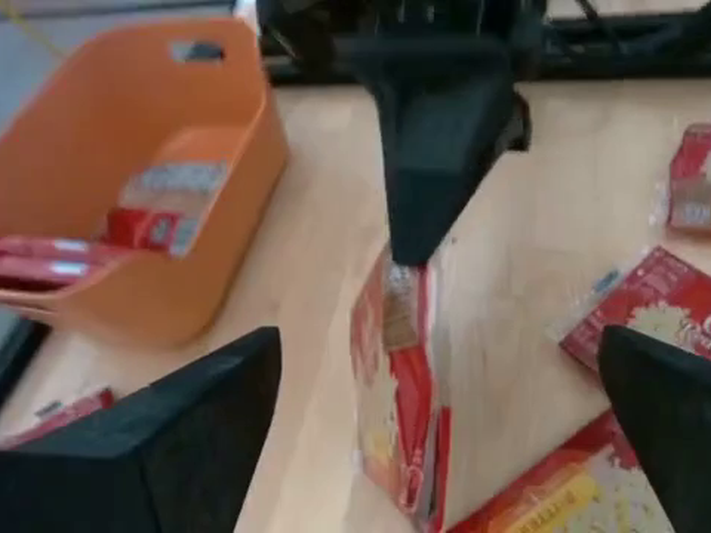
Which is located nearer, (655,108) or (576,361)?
(576,361)

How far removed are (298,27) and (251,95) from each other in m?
0.277

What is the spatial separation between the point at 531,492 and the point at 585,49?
38.4 cm

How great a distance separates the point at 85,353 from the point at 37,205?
12.8cm

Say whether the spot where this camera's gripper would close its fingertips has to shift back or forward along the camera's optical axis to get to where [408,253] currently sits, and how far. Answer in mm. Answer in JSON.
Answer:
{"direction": "forward", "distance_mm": 64}

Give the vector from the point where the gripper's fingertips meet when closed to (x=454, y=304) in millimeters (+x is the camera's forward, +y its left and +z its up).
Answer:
(237, -51, -7)

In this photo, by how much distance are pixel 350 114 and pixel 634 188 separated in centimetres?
27.7

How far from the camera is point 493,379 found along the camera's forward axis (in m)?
0.307

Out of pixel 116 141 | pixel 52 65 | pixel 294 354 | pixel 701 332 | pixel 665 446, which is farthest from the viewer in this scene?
pixel 52 65

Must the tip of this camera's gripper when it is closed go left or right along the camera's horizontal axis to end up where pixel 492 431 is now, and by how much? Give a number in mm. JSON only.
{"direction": "right", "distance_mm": 65}

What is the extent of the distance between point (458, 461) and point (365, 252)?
17.6 cm

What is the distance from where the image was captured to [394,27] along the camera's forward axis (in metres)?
0.154

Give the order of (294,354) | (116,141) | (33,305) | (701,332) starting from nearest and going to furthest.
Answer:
(701,332), (33,305), (294,354), (116,141)

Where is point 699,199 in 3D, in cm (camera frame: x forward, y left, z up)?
(32.2, -24.9, 4.9)

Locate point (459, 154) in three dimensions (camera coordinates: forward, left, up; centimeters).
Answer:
(15.9, -3.5, 3.8)

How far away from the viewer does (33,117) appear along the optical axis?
0.416 meters

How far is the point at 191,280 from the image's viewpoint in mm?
343

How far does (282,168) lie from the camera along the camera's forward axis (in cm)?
45.8

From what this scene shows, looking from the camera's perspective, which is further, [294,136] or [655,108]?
[294,136]

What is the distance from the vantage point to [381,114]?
0.558 ft

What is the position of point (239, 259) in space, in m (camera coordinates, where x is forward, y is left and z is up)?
(0.406, 0.094, 0.005)

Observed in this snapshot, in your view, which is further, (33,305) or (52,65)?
(52,65)

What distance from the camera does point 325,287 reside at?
1.260 ft

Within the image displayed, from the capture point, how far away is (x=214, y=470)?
7.9 cm

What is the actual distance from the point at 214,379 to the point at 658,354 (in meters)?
0.079

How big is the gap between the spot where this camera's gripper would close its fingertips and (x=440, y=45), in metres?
0.096

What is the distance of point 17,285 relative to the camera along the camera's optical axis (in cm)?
34.2
